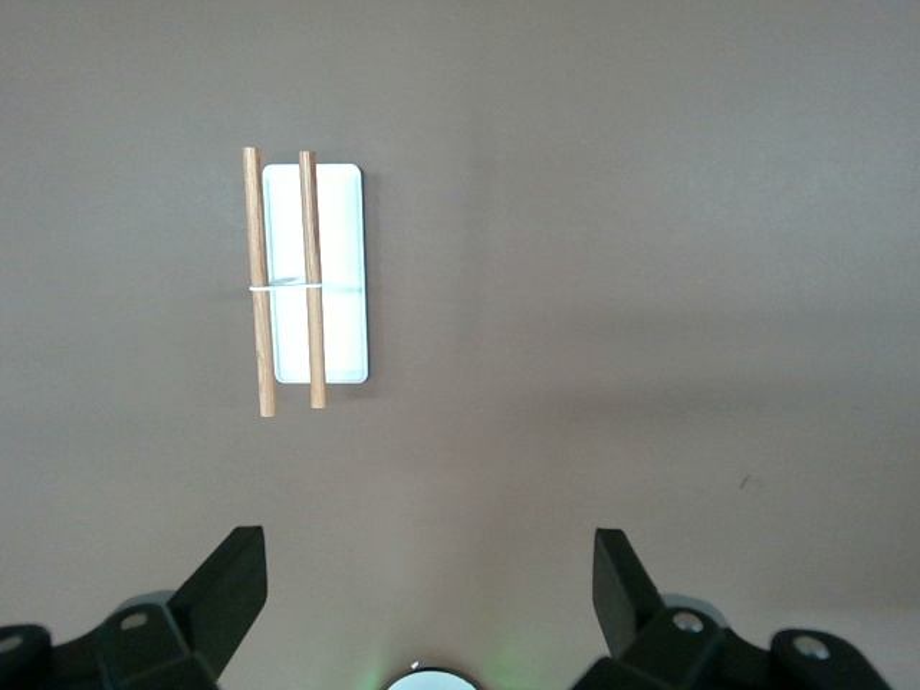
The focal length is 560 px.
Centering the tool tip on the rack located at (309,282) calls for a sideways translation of 134 millimeters left.
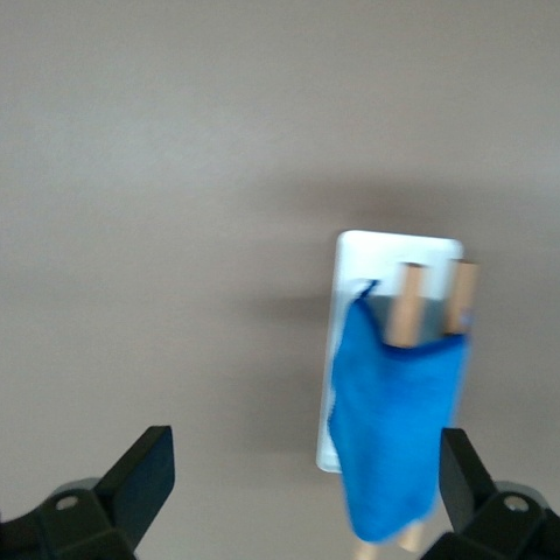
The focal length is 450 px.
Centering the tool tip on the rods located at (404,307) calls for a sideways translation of 54 millimeters right.
